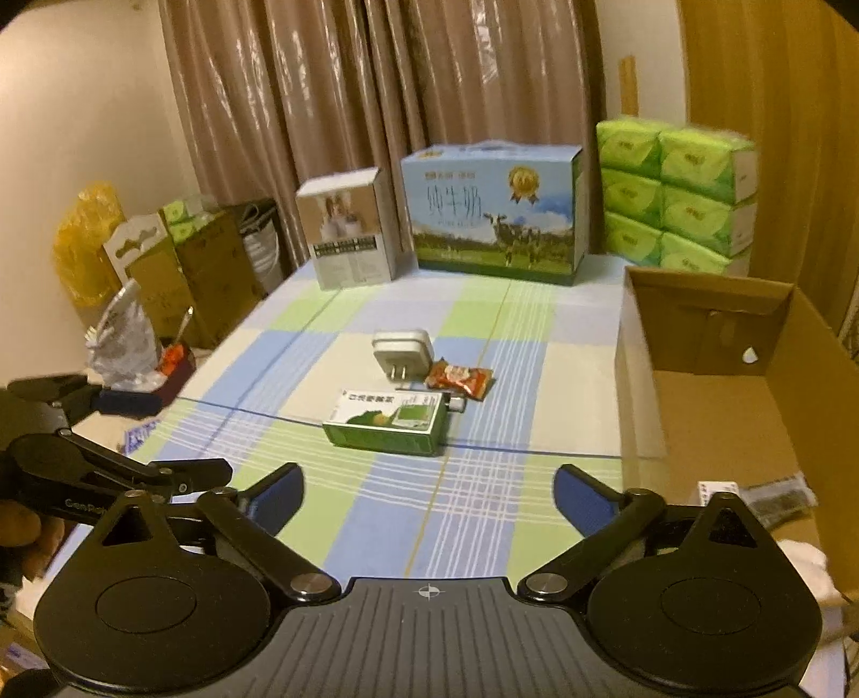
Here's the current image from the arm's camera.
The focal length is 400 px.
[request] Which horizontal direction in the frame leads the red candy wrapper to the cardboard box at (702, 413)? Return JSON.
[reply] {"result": "right"}
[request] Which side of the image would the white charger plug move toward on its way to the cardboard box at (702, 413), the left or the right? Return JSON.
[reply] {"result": "right"}
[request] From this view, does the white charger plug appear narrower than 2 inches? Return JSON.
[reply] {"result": false}
